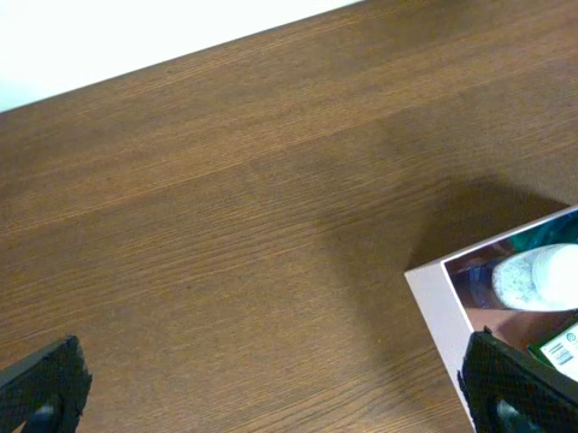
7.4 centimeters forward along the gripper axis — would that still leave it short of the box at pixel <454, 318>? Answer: yes
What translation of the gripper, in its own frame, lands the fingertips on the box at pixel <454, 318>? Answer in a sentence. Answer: Move the gripper 13.7 centimeters right, 13.1 centimeters down and 16.7 centimeters forward.
